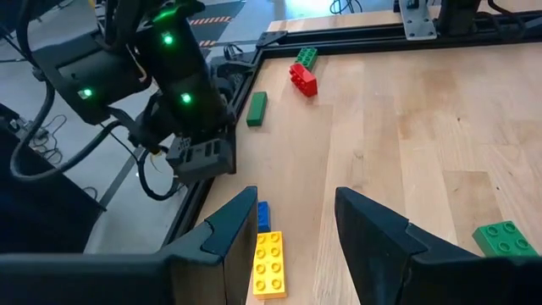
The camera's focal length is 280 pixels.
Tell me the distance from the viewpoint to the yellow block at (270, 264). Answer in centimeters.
Around 28.1 cm.
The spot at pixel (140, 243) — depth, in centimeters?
It's 132.1 cm away.
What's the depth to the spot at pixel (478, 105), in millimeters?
393 mm from the camera.
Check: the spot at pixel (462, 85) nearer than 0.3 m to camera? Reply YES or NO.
NO.
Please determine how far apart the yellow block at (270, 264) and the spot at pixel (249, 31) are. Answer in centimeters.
I'd say 266.1 cm.
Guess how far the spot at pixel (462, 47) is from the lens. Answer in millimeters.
485 mm from the camera.
